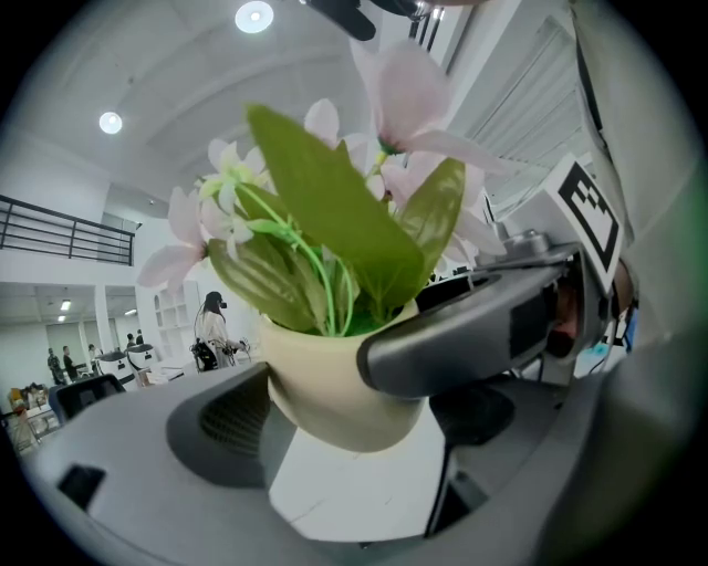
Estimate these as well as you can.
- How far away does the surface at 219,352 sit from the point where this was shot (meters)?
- About 1.217 m.
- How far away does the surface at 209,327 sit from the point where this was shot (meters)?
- About 1.209 m.
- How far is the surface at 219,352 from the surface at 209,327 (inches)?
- About 9.4 in apart.
